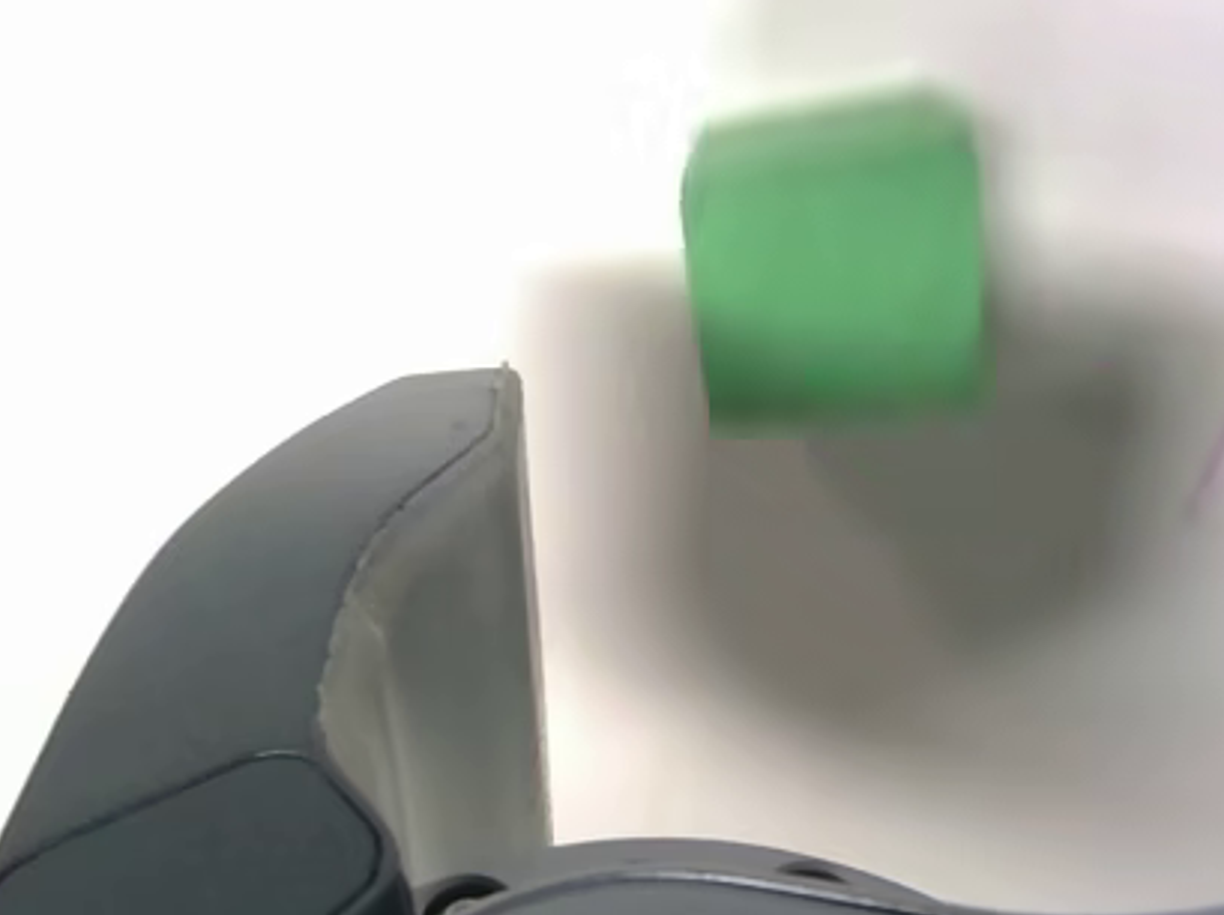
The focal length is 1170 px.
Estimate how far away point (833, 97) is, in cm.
18.9
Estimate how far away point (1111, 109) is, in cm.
18.3
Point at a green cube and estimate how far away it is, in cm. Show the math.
Location: (839, 261)
Endpoints: (687, 264), (985, 237)
Span in the image = sqrt((985 - 687)^2 + (264 - 237)^2) = 299 px
Real span: about 4.0 cm
Depth = focal length * real span / span in the image = 1170 * 4.0 / 299 = 15.7 cm
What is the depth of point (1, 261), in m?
0.232
